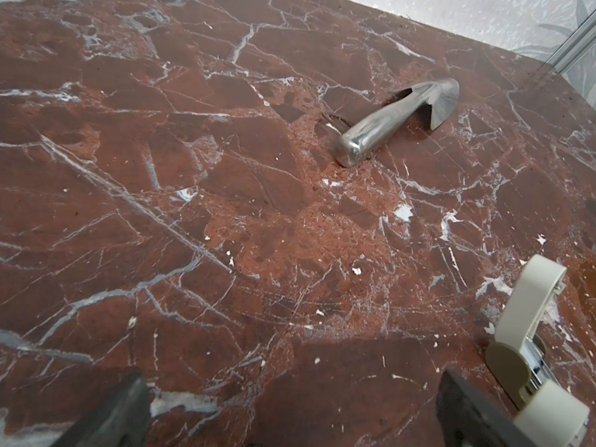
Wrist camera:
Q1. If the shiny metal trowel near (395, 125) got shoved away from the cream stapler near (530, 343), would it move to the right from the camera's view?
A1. no

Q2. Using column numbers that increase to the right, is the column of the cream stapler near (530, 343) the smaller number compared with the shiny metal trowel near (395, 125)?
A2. no

